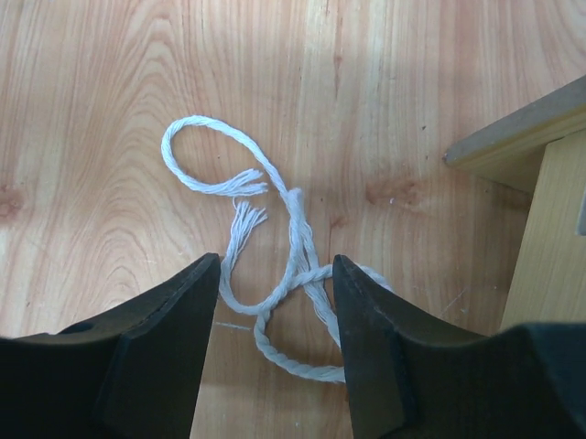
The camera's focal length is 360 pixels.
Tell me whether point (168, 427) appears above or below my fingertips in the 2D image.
below
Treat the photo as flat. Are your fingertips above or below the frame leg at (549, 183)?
below
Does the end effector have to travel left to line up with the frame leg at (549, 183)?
no
